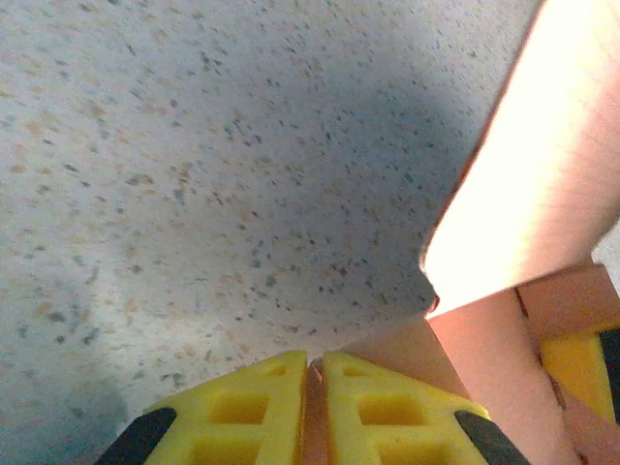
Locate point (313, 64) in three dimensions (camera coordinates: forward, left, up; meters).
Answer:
(0.144, -0.001, 0.064)

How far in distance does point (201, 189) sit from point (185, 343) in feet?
0.14

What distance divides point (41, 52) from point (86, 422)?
3.38 inches

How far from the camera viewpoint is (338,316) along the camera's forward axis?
0.413 feet

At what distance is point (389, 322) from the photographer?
139 millimetres

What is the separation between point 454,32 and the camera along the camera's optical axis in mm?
221

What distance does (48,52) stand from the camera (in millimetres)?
90

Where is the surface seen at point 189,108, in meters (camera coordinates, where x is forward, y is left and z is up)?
(0.109, 0.035, 0.036)

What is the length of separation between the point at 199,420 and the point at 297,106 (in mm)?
107

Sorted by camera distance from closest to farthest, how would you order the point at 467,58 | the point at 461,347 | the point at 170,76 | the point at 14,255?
the point at 14,255 → the point at 170,76 → the point at 461,347 → the point at 467,58

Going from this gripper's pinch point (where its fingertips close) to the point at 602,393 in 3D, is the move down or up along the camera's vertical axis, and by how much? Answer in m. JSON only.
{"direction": "down", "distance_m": 0.031}

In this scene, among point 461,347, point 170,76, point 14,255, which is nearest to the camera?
point 14,255

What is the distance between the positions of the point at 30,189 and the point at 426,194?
0.473ft

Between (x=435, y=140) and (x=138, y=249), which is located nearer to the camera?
(x=138, y=249)

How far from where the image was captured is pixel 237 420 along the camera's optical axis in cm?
7.2

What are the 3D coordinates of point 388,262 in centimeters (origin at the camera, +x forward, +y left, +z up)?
(14.6, -3.1, -1.2)

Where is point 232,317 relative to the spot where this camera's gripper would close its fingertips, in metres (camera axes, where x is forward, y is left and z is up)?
(0.011, 0.023, 0.011)

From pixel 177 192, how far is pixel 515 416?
16.2 centimetres

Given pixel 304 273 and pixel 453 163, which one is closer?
pixel 304 273

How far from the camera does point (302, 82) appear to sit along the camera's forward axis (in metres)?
0.14

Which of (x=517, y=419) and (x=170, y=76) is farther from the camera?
(x=517, y=419)

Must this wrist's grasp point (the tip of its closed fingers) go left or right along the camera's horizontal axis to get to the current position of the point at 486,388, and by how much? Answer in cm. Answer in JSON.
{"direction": "right", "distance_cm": 7.0}

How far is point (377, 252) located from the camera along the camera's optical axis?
0.470 feet

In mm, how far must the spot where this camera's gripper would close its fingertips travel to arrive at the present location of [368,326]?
44

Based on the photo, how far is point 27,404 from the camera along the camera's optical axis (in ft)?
0.24

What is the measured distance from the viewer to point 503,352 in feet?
0.55

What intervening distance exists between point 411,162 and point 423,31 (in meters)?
0.08
